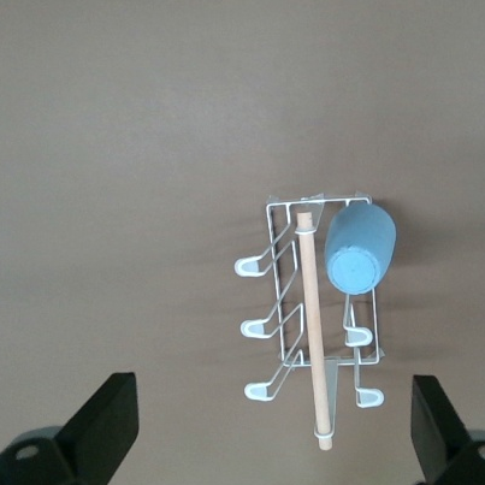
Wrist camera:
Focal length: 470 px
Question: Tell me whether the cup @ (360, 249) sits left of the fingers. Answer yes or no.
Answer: No.

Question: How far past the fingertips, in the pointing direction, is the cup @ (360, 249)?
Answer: Still 28.8 centimeters.

